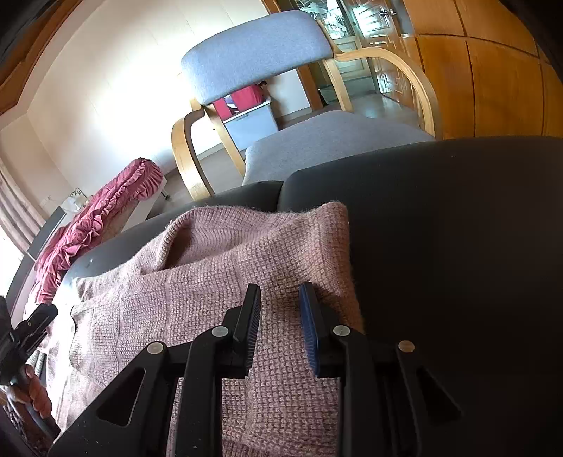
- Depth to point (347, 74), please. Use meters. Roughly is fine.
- 2.15 m
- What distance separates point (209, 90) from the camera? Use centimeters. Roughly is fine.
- 54 cm
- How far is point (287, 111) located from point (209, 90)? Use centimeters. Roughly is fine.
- 179 cm
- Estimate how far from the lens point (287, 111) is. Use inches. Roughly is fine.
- 81 in
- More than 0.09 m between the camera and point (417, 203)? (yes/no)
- yes
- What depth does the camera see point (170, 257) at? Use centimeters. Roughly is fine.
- 20 cm
